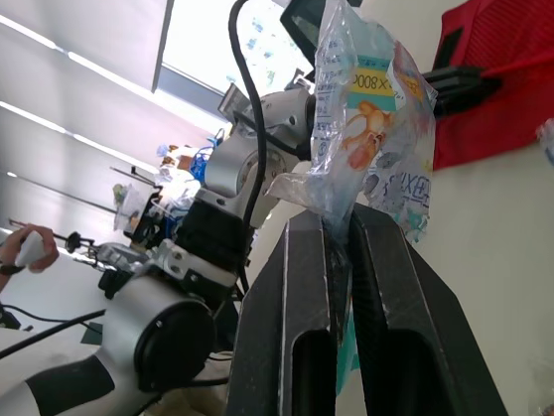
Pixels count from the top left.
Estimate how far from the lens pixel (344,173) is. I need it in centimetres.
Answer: 8.9cm
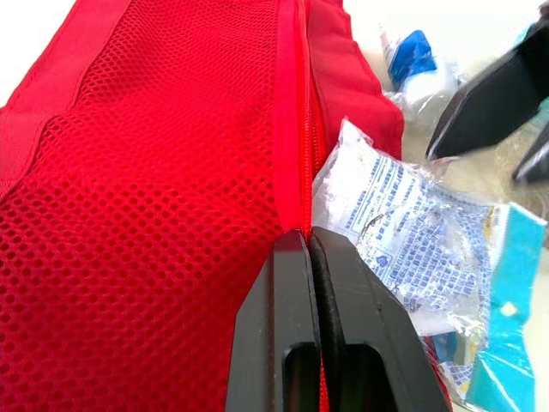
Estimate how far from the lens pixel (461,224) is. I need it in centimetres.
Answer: 12.3cm
